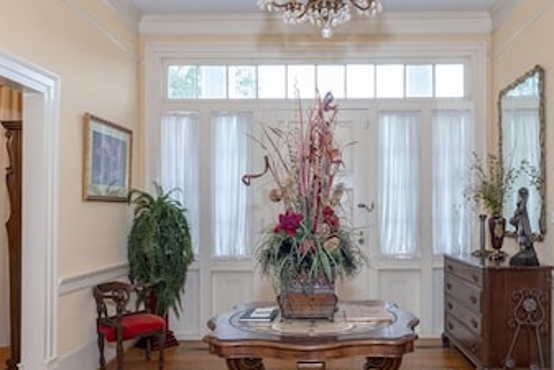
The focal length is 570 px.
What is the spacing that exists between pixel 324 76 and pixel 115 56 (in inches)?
83.7

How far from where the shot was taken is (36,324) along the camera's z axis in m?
4.16

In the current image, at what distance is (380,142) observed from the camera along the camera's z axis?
19.8 feet

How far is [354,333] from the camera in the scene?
2.66m

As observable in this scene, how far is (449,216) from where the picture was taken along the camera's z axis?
601 cm

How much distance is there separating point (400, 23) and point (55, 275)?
414 cm

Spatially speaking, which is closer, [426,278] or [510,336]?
[510,336]

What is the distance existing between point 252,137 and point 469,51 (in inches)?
97.9

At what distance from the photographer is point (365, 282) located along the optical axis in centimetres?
602

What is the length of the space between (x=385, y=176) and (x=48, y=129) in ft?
11.0

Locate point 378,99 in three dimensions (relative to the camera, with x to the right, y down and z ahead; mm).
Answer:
(1096, -912, 6056)

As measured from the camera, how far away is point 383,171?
19.8 feet

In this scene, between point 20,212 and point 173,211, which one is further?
point 173,211

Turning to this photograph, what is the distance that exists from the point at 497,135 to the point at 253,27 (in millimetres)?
2802

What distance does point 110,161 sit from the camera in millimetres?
5370

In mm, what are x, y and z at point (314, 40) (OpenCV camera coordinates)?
(411, -1536, 6068)

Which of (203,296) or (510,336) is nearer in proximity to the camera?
(510,336)

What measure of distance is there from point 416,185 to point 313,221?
137 inches

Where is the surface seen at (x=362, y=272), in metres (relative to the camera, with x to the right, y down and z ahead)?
(0.92, 0.93, 6.01)

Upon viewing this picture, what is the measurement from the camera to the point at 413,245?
237 inches

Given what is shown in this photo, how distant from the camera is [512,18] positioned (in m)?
5.37
